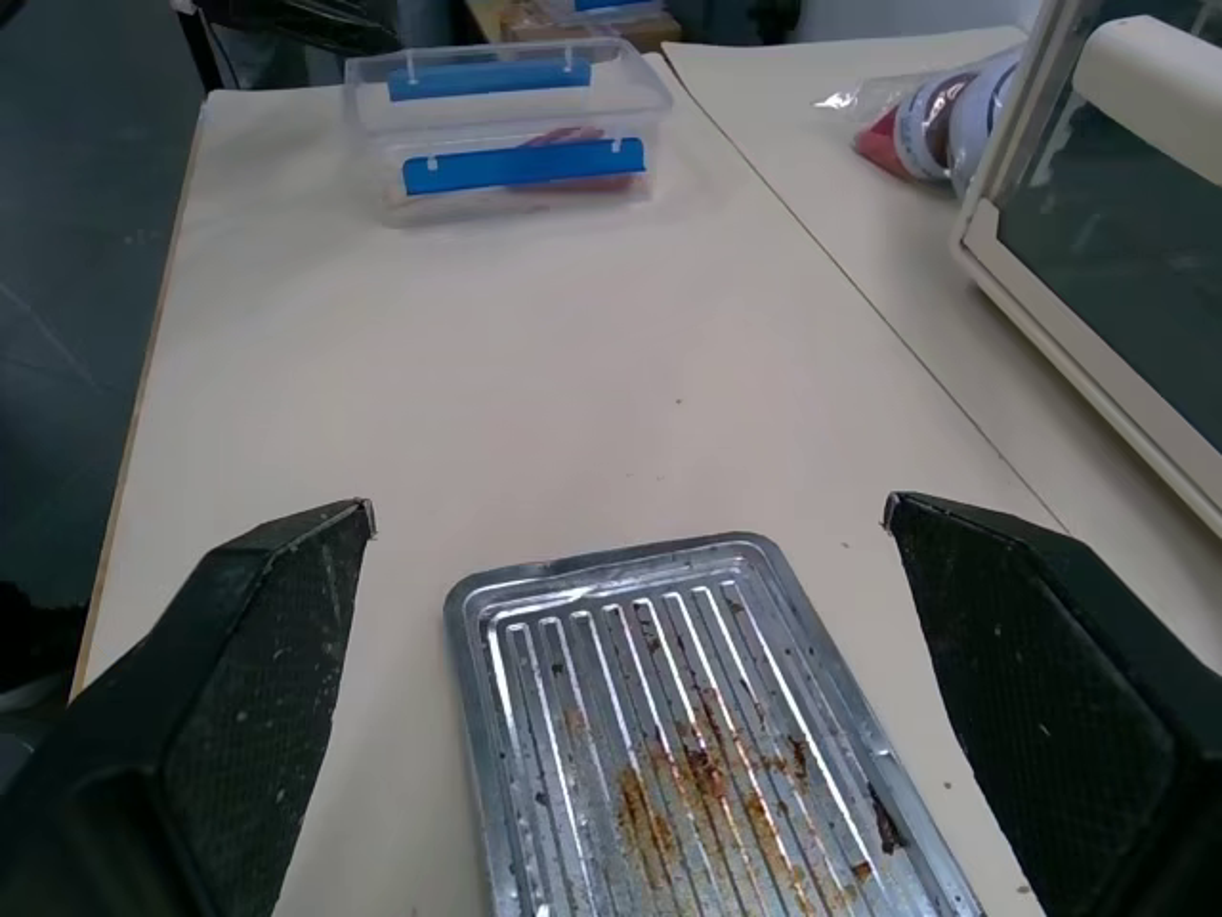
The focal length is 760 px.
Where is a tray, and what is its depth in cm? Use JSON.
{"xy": [575, 690], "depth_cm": 26.3}
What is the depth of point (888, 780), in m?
0.247
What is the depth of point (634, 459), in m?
0.353
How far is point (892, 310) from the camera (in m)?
0.443
